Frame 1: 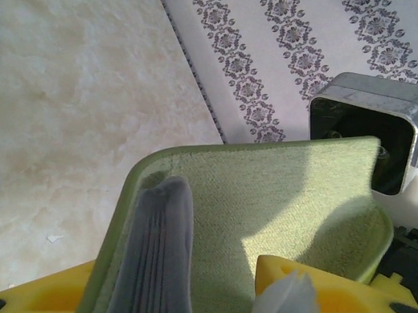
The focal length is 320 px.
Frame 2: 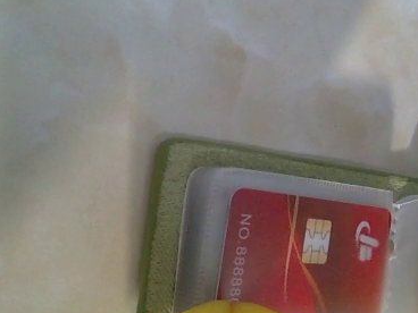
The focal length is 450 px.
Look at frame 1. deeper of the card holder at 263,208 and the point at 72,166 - The point at 72,166
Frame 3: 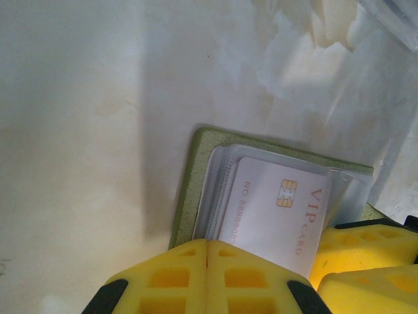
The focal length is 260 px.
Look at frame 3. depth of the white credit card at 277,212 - 10.6 cm
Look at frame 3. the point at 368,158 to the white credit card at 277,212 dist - 11.4 cm
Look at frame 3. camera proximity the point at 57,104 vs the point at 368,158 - The point at 57,104
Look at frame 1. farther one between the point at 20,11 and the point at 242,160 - The point at 20,11
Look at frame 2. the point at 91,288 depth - 8.9 cm
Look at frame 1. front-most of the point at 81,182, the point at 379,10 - The point at 81,182
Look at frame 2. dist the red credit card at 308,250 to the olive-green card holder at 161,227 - 3.6 cm
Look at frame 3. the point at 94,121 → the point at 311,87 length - 9.8 cm
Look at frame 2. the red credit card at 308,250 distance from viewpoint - 10.6 cm
